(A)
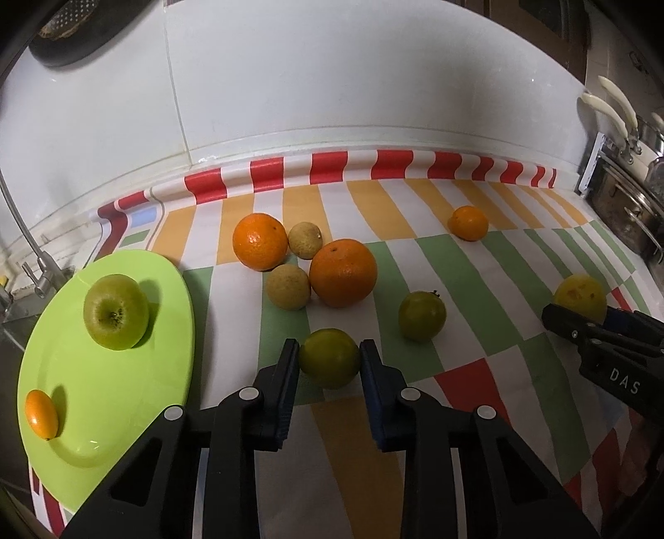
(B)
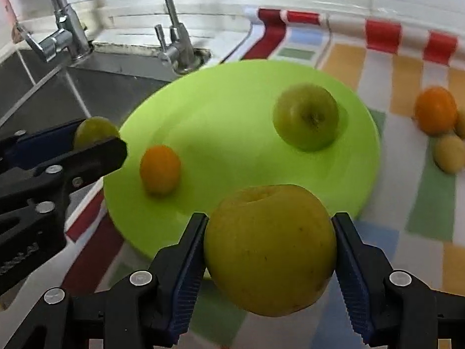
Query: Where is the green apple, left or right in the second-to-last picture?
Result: left
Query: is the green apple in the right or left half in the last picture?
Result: right
